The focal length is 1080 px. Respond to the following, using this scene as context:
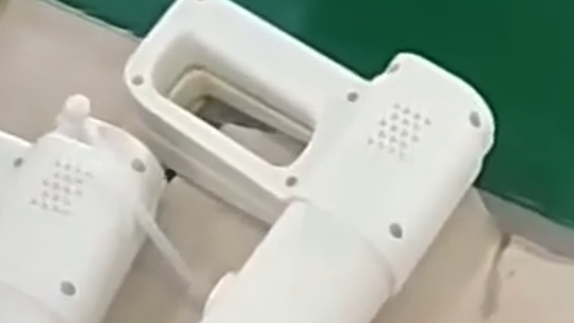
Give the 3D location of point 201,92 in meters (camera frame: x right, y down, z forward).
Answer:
(-0.047, -0.038, 0.600)

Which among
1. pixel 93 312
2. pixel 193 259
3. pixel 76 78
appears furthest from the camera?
pixel 76 78

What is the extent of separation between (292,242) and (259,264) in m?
0.02

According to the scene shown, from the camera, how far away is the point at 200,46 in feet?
1.92

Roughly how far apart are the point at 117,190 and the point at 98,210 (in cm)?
1.6

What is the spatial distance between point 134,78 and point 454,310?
0.20 m

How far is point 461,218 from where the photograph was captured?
559 mm

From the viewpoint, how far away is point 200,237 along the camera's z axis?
1.900 ft

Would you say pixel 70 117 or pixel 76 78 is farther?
pixel 76 78

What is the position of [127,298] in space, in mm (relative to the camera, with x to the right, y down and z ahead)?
(-82, 70, 551)

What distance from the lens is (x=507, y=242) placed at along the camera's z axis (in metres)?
0.55

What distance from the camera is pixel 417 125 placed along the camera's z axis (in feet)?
1.72

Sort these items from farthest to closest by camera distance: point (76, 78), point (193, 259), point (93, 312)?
1. point (76, 78)
2. point (193, 259)
3. point (93, 312)

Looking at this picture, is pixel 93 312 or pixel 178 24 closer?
pixel 93 312

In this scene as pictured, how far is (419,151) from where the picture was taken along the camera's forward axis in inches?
20.41

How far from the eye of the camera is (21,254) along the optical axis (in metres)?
0.51

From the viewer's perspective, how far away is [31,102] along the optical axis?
2.166 ft

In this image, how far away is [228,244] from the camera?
0.58 meters

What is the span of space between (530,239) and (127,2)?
1.248ft

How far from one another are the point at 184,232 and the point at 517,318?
0.18 meters

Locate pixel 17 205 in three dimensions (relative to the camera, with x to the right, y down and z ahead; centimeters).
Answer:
(-13.0, 2.1, 51.9)

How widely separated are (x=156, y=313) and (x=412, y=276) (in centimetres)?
13.2

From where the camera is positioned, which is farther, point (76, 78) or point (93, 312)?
point (76, 78)
